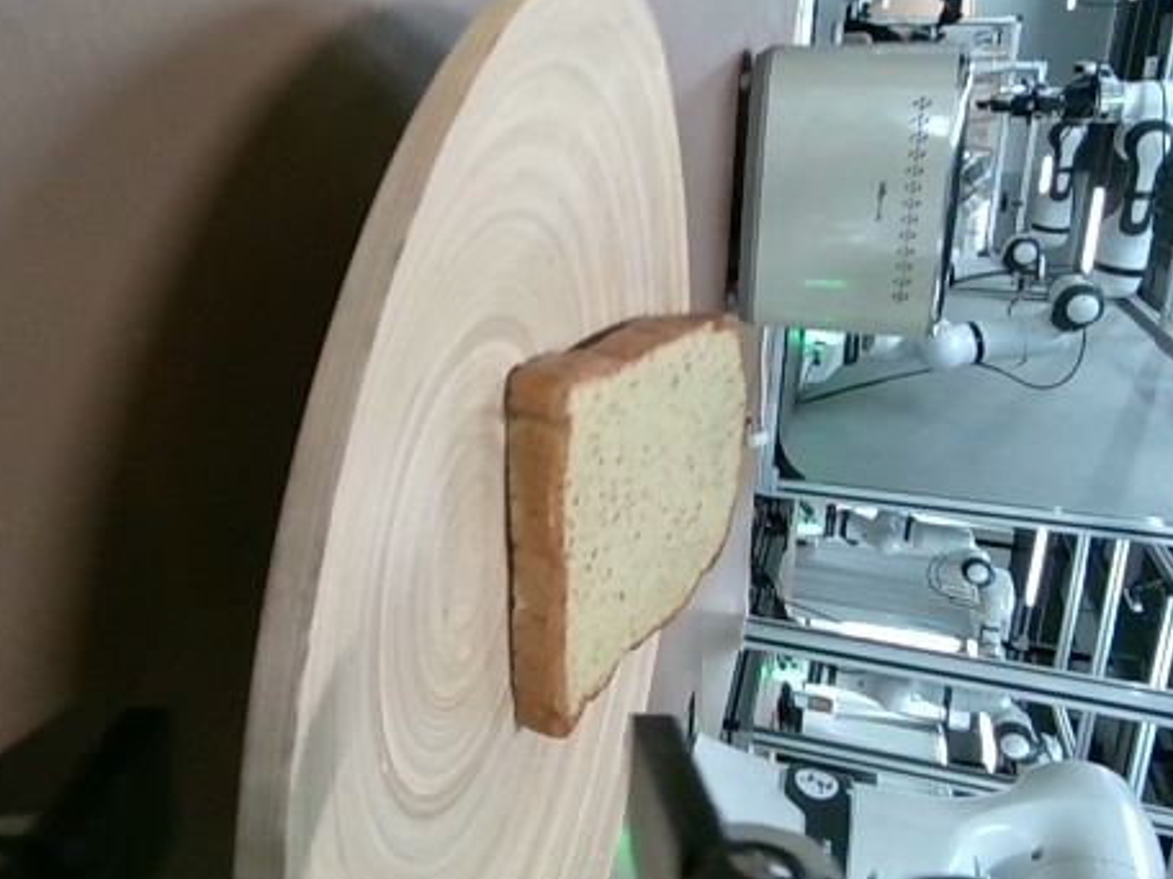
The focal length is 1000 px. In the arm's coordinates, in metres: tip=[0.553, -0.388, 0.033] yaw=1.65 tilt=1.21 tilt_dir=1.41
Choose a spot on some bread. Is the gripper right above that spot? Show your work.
Bread: at (628, 420)
Going straight down, the gripper lands at: (326, 731)
Error right in the image ≈ 0.132 m
Error up in the image ≈ 0.013 m
Image right, in the arm's axes = (cos(yaw), sin(yaw)) = (cos(1.65), sin(1.65)) = (-0.079, 0.997)
Image up, in the arm's axes = (-sin(yaw), cos(yaw)) = (-0.997, -0.079)
Move = error right × image right + error up × image up = 0.132 × (-0.079, 0.997) + 0.013 × (-0.997, -0.079) = (-0.023, 0.131) m
Target = tip + move = (0.553, -0.388) + (-0.023, 0.131) = (0.530, -0.257) m
Length of the move = √((-0.023)² + 0.131²) = 0.133 m
Lined up (within 0.02 m)? 0.133 ≥ 0.02, so no
